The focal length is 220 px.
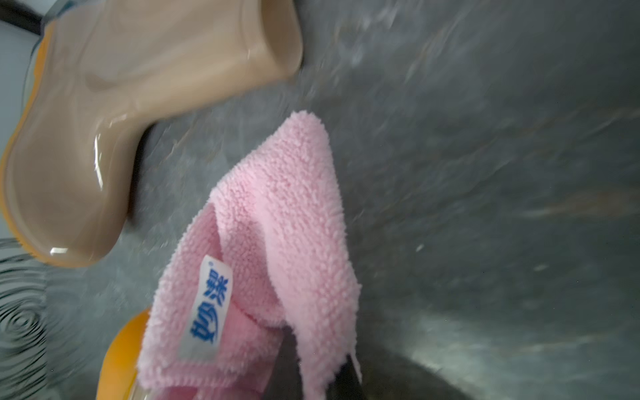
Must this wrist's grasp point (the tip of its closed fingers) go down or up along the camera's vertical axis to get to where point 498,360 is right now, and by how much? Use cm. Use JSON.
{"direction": "down", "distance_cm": 1.8}

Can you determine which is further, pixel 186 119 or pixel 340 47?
pixel 186 119

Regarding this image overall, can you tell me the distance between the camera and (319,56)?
14.5 centimetres

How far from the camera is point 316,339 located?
0.061m

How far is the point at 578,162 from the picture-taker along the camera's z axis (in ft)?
0.297

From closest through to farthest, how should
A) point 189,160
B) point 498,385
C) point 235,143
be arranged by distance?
point 498,385
point 235,143
point 189,160

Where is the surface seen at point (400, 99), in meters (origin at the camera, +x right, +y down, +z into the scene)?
(0.048, -0.051, 0.123)

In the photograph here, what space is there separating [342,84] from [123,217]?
0.852 ft

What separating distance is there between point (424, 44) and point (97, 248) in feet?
1.028

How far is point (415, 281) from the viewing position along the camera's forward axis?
0.119 metres

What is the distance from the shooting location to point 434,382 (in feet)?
0.378

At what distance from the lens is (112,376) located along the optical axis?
0.125 metres

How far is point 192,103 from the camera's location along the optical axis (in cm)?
17.1

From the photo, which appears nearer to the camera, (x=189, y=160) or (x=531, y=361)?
(x=531, y=361)

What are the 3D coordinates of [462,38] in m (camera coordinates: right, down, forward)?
(0.073, -0.073, 0.109)

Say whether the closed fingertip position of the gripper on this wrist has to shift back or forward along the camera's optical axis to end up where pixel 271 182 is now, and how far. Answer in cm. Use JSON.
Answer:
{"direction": "back", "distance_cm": 1.7}

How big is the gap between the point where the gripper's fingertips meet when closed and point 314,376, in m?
0.037

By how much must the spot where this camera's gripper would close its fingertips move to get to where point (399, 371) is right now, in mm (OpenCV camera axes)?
(43, 37, 29)

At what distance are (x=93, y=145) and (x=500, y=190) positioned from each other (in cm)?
30.7

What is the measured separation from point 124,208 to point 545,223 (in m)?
0.334

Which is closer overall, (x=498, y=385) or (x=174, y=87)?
(x=498, y=385)

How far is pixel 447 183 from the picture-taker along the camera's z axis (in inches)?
4.42

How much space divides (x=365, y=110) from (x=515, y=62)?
69mm

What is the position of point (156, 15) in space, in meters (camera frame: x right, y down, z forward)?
(-0.123, -0.135, 0.176)

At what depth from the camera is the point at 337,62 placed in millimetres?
139

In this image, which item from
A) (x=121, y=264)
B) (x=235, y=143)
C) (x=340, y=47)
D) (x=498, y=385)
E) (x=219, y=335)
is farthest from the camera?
(x=121, y=264)
